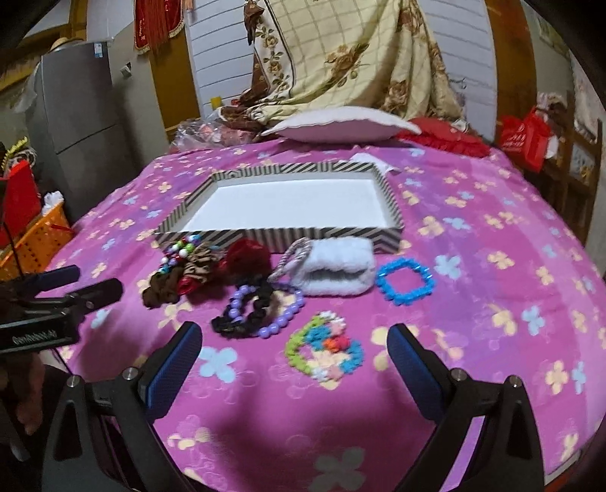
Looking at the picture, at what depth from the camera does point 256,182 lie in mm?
453

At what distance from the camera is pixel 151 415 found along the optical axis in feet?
0.18

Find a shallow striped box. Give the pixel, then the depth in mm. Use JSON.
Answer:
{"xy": [280, 237], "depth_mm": 251}

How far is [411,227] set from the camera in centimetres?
28.9

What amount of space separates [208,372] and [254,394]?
0.151 feet

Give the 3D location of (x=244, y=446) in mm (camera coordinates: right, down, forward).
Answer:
(-34, 133, 122)

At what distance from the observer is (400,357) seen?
3.69 inches

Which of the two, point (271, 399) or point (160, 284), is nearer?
point (271, 399)

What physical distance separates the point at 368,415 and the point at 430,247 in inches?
8.28

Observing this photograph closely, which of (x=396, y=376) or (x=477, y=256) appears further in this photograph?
(x=477, y=256)

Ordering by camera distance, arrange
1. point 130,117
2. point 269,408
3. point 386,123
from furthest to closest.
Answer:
point 130,117 → point 386,123 → point 269,408

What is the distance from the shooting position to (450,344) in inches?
6.15

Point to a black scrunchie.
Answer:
[242,318]

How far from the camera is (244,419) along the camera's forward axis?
13.9cm

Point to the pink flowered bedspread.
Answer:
(492,303)

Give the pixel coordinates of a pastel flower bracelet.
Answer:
(326,346)

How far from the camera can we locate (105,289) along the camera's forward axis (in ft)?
0.43

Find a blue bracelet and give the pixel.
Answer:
(405, 280)

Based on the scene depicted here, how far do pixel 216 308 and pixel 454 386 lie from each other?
0.21 meters

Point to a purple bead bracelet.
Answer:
(283,318)

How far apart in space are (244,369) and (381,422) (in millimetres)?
115

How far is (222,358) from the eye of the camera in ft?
0.59

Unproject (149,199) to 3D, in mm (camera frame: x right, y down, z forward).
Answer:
(-377, -156, 516)
